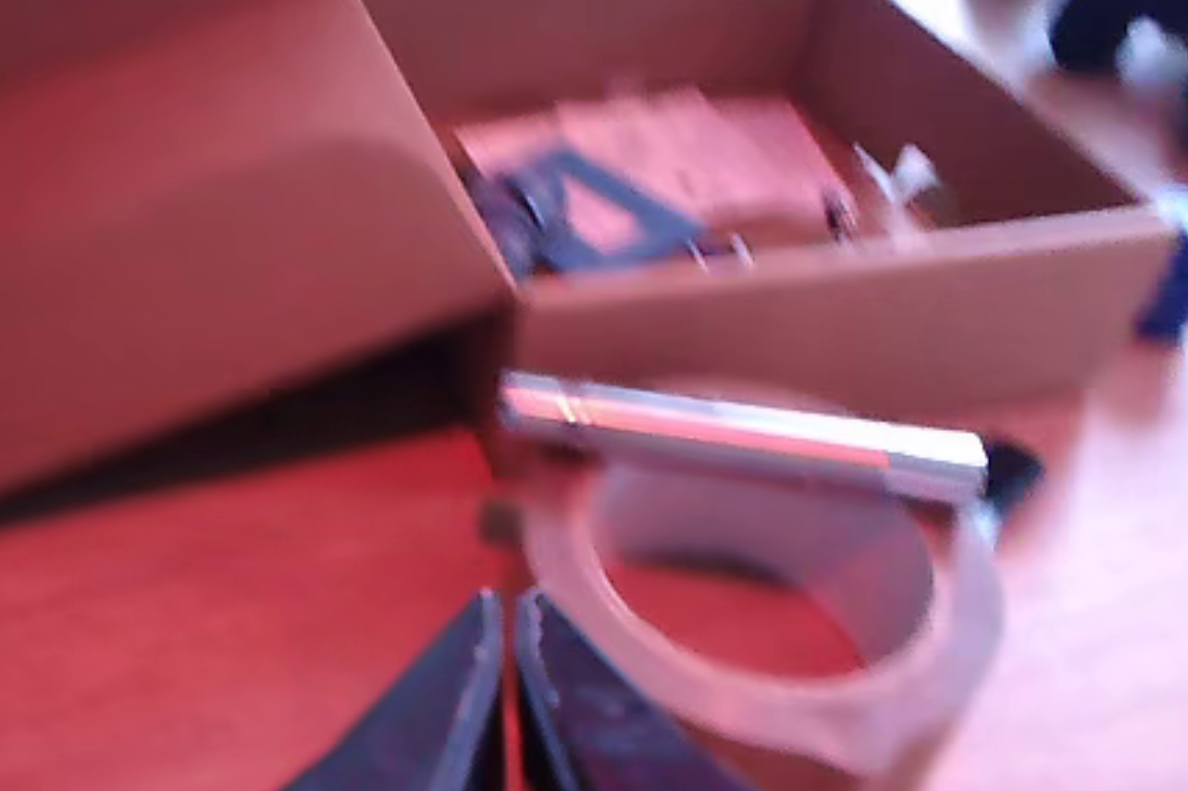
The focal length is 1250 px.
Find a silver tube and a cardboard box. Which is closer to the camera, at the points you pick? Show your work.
Silver tube: at (587, 414), depth ≈ 28.4 cm
Cardboard box: at (1006, 303), depth ≈ 36.1 cm
Compare the depths: 28.4 < 36.1
Closer: silver tube
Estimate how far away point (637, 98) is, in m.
0.517
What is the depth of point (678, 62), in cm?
51.2
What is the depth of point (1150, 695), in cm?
31.7
